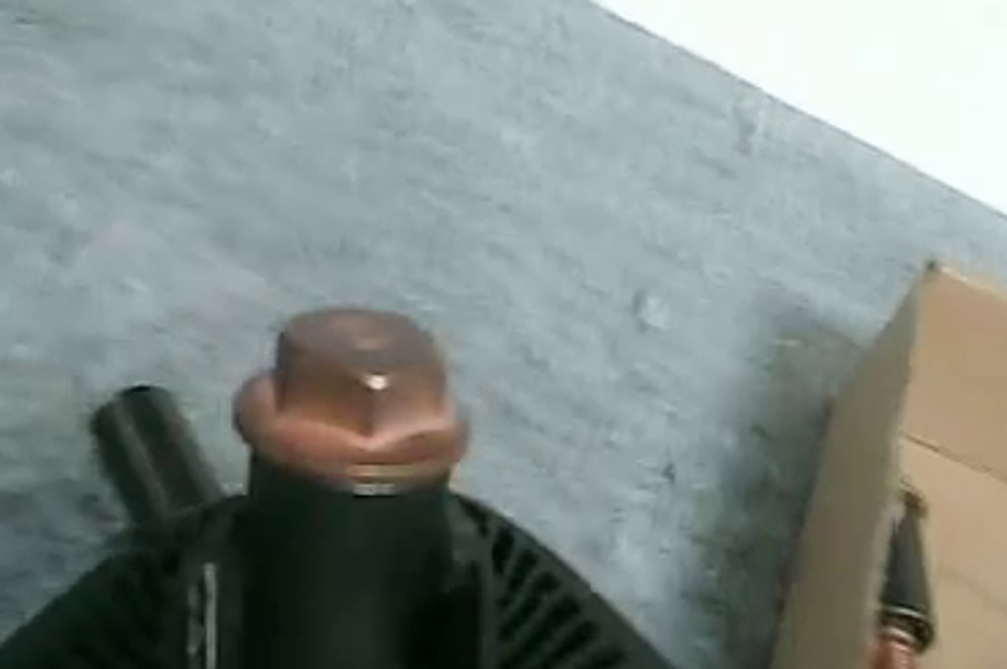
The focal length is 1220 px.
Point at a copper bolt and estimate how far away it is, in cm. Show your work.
Location: (352, 409)
Endpoints: (241, 389), (451, 401)
Span in pixels = sqrt((451 - 241)**2 + (401 - 389)**2) = 210 px
True span ~ 2.0 cm
Distance = focal length * true span / span in pixels = 1220 * 2.0 / 210 = 11.6 cm
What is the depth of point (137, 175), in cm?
32.1
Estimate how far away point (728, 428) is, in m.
0.31
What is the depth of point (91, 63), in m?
0.35
